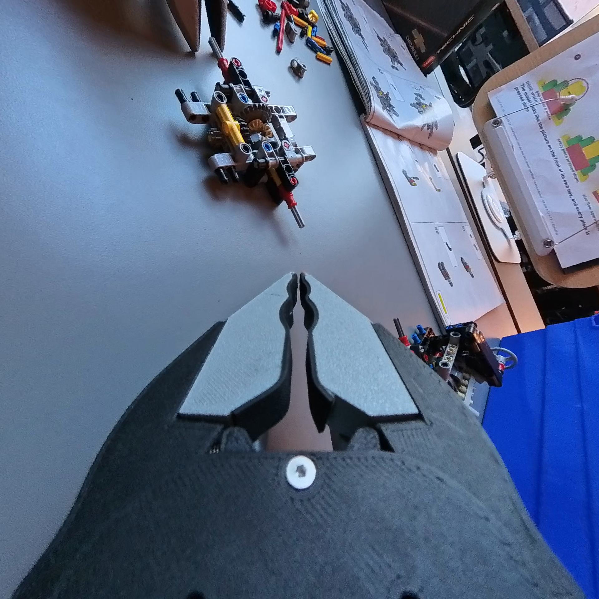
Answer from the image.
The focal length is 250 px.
pixel (60, 51) depth estimate ... 0.127 m
which farther pixel (286, 87) vs pixel (288, 289) ... pixel (286, 87)
camera depth of pixel (83, 446) ... 0.094 m
